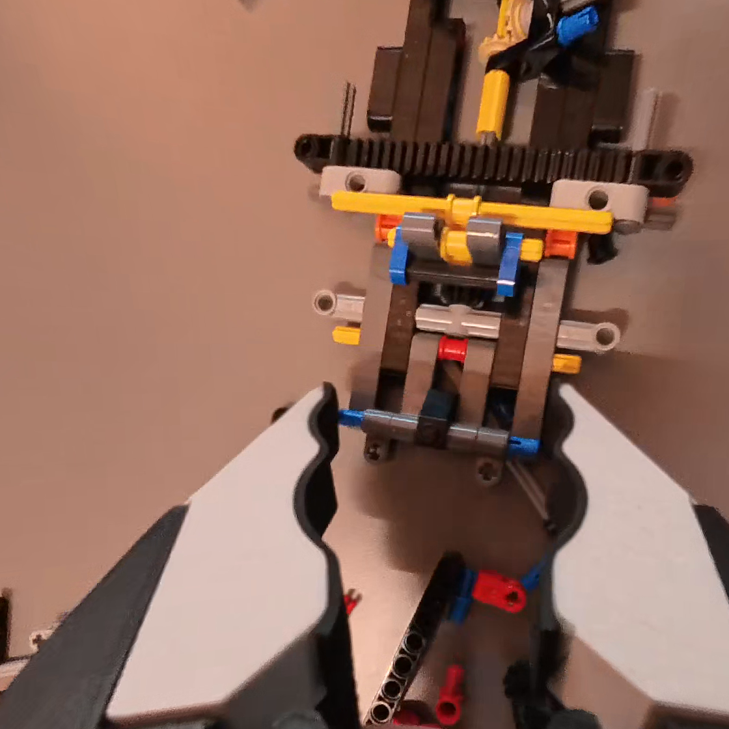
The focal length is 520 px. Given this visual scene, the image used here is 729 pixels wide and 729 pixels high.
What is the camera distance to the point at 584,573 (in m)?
0.07

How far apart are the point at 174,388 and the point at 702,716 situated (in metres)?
0.17

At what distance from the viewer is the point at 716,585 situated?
65mm

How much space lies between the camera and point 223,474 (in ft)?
0.33

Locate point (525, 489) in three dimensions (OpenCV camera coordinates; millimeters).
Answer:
(47, 37, 142)

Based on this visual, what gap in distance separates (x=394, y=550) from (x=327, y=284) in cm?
8.5

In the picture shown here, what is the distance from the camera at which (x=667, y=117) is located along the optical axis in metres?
0.15

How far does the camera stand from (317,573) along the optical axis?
7.6 centimetres

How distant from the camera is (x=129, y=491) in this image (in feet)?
0.60

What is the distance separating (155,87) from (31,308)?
84mm

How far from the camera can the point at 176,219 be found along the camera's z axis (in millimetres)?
190

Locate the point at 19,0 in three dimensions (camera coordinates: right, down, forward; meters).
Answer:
(-0.111, -0.116, 0.216)

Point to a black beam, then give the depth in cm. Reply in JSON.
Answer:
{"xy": [412, 642], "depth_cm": 14.5}

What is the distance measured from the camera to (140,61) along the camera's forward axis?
0.655ft

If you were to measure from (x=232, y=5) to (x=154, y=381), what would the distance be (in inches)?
4.76

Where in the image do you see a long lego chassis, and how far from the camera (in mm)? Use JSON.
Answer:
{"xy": [483, 168], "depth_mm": 142}
